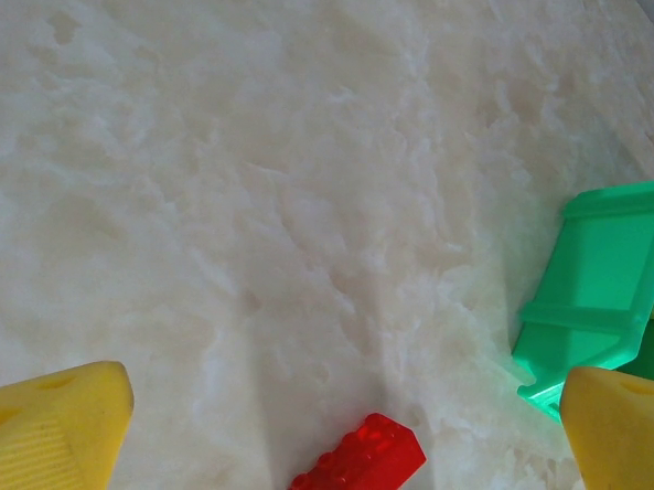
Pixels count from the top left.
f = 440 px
Q1. vertical offset of the red brick located at <358, 459> from the tool axis in the gripper frame? Tell me briefly.
A1. Approximately 12.4 cm down.

Q2. What's the lateral misalignment of the red brick located at <358, 459> relative to the jaws? Answer in a sentence.
A2. That's 0.7 cm to the right.

